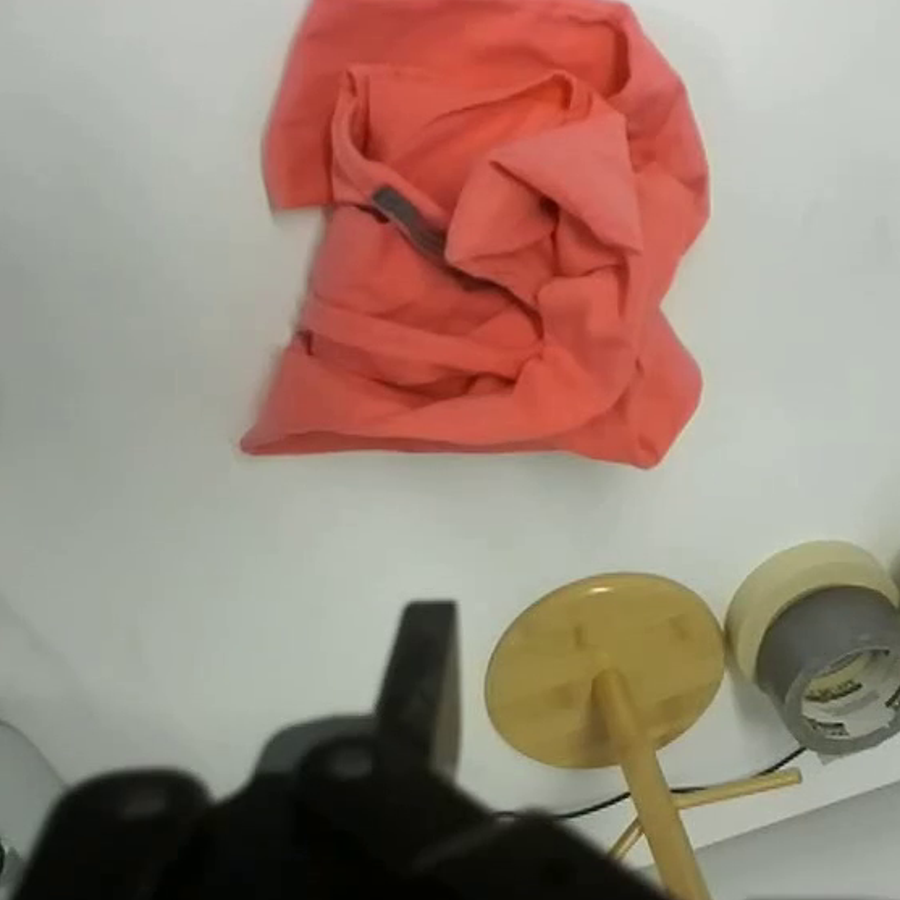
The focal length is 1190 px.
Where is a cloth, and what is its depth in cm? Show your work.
Location: (485, 131)
Opposite edges: (329, 218), (697, 235)
Apparent size = sqrt((697 - 329)^2 + (235 - 218)^2) = 368 px
Real size: about 18.1 cm
Distance from the camera = focal length * real size / apparent size = 1190 * 18.1 / 368 = 58.5 cm
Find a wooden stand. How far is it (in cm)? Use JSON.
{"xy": [608, 664], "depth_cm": 77.6}
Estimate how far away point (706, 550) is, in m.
0.76
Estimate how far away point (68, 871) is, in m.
0.10
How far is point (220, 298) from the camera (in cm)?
61.0
